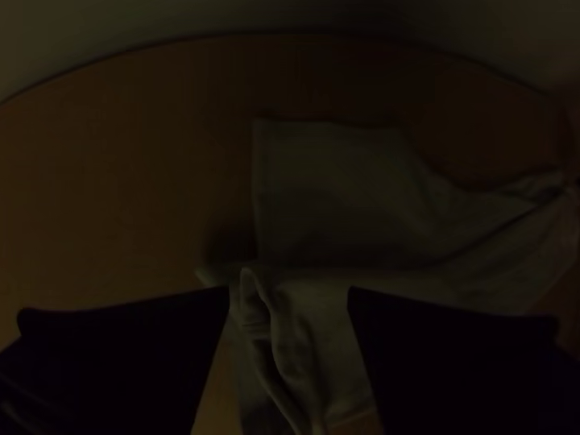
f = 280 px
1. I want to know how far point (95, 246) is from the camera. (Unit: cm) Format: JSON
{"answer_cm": 19.4}
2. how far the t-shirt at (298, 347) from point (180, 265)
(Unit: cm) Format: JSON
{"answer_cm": 11.0}
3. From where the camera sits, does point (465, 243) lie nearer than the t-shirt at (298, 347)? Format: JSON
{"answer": false}
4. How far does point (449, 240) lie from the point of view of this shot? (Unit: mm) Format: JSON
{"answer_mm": 246}
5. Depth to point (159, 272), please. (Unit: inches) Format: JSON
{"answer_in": 8.0}
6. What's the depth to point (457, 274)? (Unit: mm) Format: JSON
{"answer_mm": 248}
